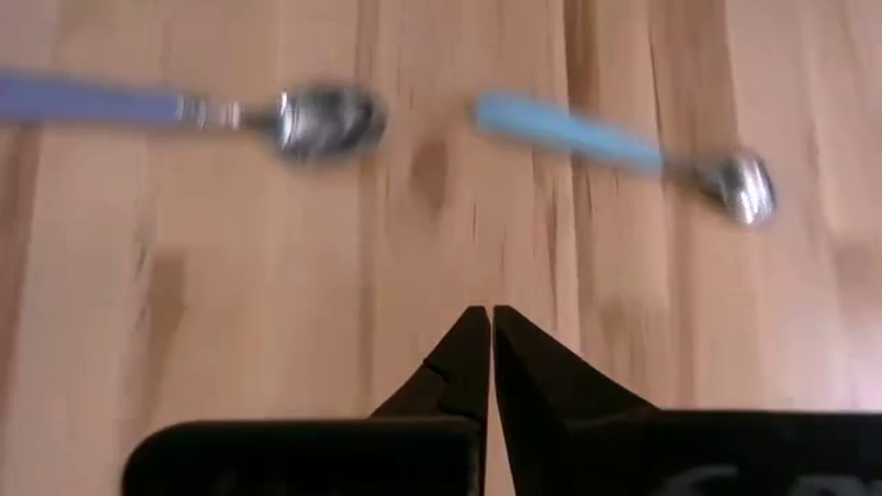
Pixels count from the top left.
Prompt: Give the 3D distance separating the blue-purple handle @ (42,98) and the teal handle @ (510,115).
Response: approx 18.5 cm

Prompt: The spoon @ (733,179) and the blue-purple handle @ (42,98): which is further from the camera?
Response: The farther one is the spoon.

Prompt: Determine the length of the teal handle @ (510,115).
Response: I'd guess 9.0 cm.

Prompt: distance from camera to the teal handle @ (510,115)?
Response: Depth: 19.3 cm.

